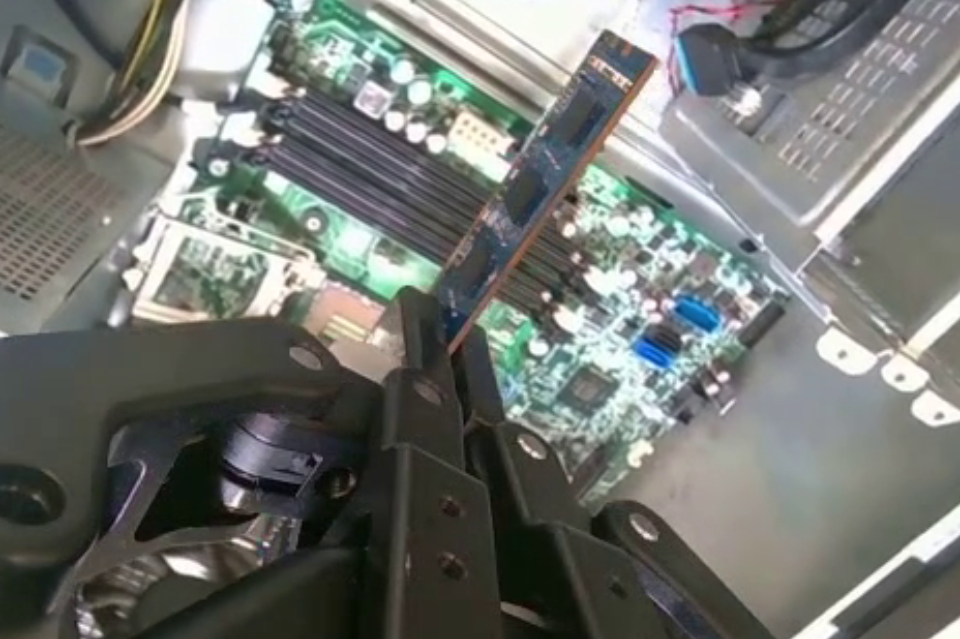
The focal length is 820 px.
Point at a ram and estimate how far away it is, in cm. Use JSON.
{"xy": [555, 176], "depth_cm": 13.9}
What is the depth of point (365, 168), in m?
0.322
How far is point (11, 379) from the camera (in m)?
0.080
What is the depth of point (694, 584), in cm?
10.7
